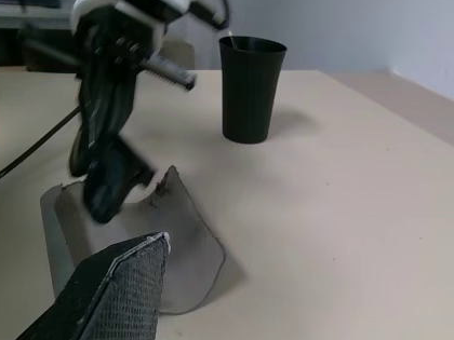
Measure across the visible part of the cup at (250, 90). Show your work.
Physical span: about 6.4 cm
Edge pixels: (223, 90), (275, 90)
Span in the image = 275 - 223 = 52 px
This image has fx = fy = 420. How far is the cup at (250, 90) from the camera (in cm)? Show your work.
Depth = focal length * physical span / span in the image = 420 * 6.4 / 52 = 51.7 cm
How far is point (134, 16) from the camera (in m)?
0.280
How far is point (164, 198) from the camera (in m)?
0.414
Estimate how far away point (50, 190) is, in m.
0.404
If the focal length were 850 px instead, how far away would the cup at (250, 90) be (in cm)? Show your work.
Depth = focal length * physical span / span in the image = 850 * 6.4 / 52 = 104.6 cm
